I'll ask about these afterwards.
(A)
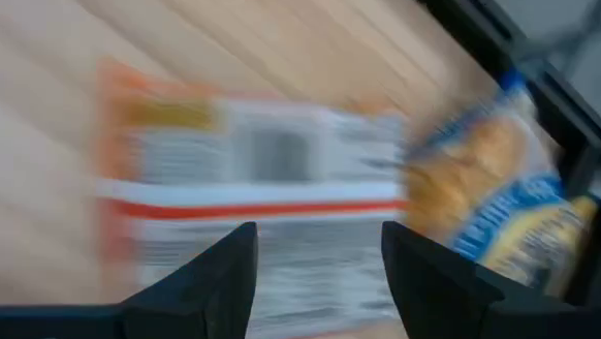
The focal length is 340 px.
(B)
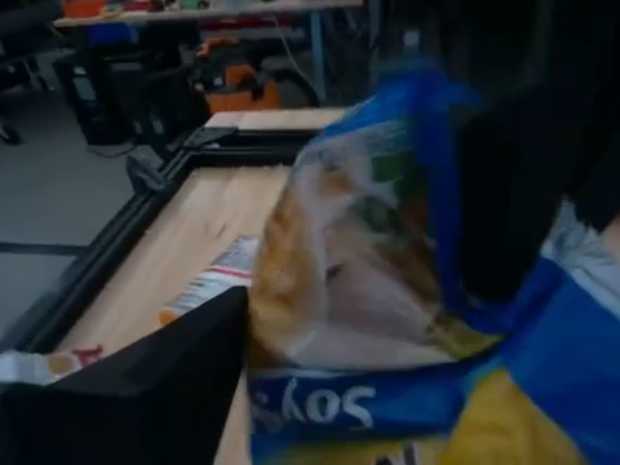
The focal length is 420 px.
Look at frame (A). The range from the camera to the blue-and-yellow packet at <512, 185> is 17.5 centimetres.
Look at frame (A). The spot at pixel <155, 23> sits 16.4 centimetres from the camera.
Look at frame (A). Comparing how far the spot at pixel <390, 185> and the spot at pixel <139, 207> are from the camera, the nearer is the spot at pixel <139, 207>.
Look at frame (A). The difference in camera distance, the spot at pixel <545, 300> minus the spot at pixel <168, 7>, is -10.5 centimetres.
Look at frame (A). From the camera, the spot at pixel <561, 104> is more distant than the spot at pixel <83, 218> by 7.9 centimetres.
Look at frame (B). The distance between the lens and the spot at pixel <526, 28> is 8.3 centimetres.
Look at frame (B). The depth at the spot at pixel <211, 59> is 231.5 centimetres.
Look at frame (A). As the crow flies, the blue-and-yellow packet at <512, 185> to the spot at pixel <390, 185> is 7.2 centimetres.
